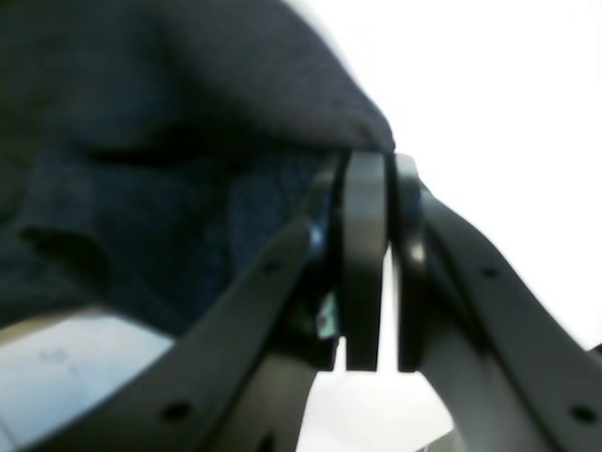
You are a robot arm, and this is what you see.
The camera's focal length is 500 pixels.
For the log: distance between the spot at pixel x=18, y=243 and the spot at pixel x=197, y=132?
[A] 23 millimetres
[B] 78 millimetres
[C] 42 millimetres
[B] 78 millimetres
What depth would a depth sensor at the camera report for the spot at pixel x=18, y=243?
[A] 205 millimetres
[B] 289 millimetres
[A] 205 millimetres
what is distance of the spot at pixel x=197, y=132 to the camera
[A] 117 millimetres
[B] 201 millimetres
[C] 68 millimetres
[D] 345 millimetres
[B] 201 millimetres
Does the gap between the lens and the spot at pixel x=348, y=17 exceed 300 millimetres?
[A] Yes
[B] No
[B] No
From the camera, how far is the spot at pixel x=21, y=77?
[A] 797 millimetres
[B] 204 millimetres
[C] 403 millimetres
[B] 204 millimetres
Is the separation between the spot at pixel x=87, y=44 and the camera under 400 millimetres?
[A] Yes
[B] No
[A] Yes
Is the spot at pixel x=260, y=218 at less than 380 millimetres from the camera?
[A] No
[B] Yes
[B] Yes
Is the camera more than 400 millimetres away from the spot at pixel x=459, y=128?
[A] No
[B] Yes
[A] No
